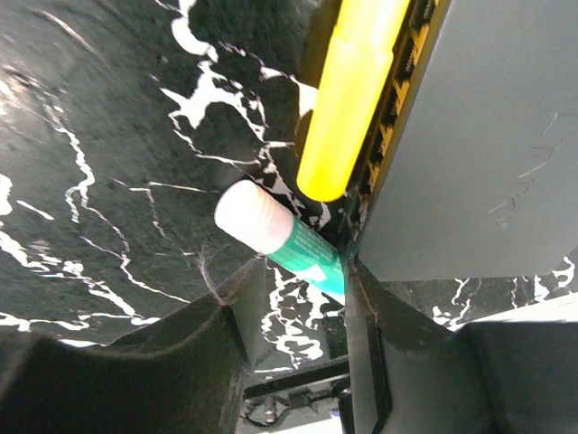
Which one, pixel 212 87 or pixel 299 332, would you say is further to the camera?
pixel 299 332

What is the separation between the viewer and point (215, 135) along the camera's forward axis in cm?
13.1

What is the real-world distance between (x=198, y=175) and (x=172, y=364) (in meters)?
0.093

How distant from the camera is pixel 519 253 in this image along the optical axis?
15.7 centimetres

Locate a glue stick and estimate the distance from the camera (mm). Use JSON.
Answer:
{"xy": [278, 231], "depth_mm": 144}

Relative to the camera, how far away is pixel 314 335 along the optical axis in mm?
243

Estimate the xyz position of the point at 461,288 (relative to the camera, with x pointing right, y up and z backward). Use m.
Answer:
(0.103, -0.043, -0.225)

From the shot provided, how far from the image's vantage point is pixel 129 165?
137 mm

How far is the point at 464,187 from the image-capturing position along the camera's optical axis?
0.415ft

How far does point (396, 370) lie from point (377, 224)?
0.086 m

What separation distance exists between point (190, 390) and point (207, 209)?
3.77 inches

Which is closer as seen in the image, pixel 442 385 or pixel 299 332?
pixel 442 385

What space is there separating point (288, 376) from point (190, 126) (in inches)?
8.77

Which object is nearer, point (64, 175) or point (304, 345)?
point (64, 175)

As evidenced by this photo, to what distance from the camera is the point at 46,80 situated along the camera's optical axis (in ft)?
0.372

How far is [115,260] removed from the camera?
0.171 m

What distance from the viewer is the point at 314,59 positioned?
11.5cm

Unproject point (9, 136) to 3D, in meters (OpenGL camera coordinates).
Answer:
(-0.084, 0.024, -0.125)
